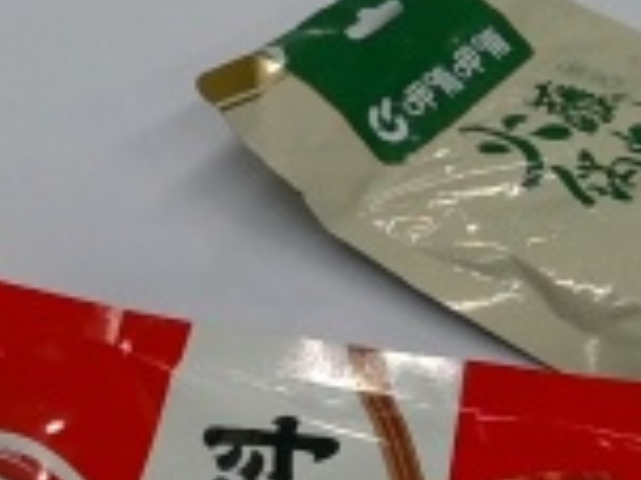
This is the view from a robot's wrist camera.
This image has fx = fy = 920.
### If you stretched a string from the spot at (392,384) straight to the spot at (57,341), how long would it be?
~7.3 cm.

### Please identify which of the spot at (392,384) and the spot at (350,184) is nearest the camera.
The spot at (392,384).

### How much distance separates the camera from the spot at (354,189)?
~22.6 cm.

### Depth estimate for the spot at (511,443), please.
~17.5 cm.

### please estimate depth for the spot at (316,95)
~23.6 cm.

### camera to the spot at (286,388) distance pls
~18.7 cm.

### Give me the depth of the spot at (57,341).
~19.7 cm.

